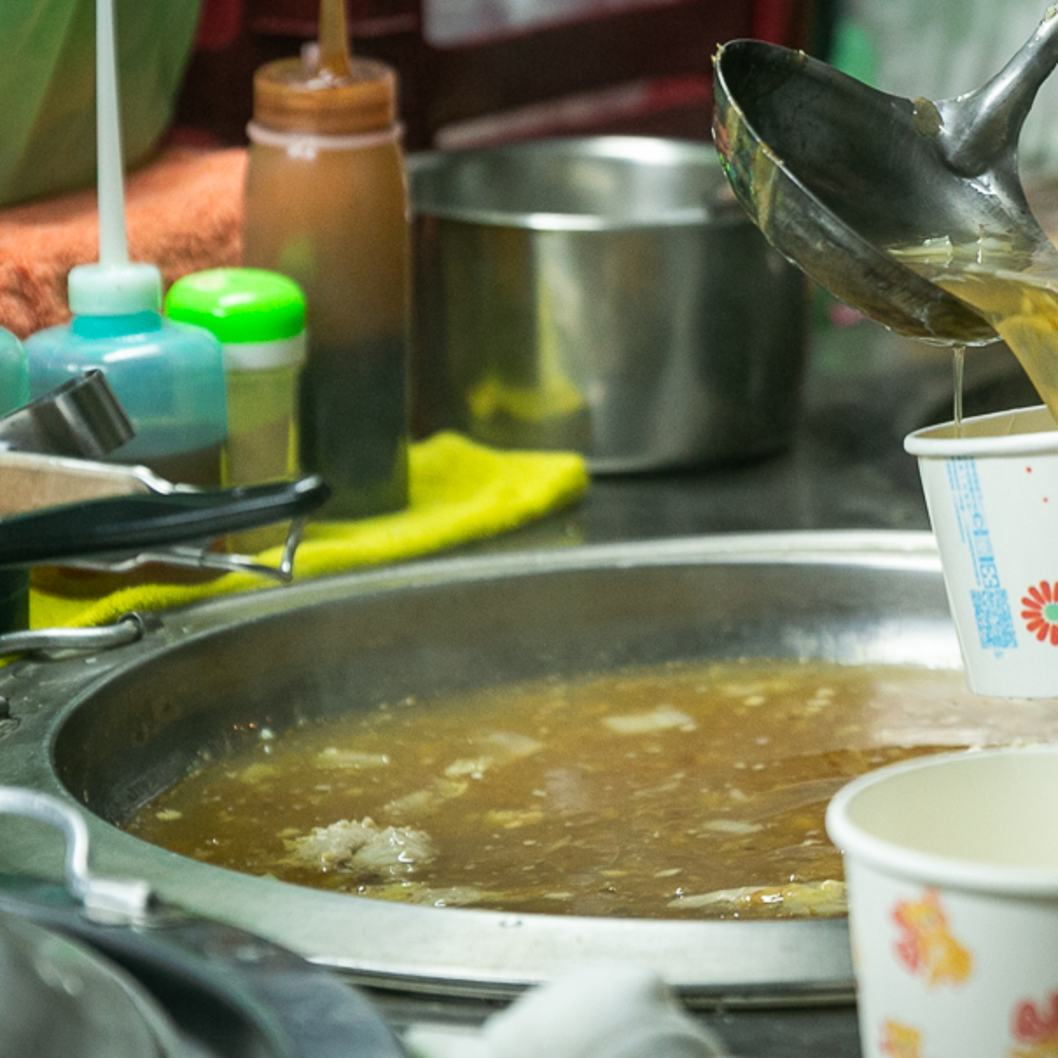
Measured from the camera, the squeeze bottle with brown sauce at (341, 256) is 4.3 feet away.
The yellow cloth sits 4.3 feet from the camera.
